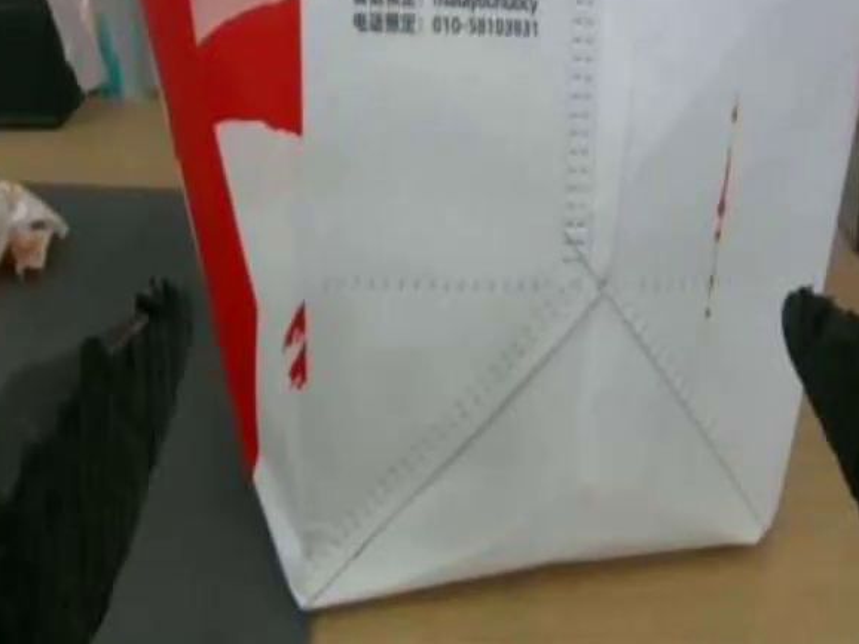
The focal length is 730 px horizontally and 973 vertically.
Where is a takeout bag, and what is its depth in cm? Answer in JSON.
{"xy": [510, 40], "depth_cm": 22.1}
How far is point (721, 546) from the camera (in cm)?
30.1
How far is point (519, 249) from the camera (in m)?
0.239
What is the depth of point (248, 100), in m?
0.227
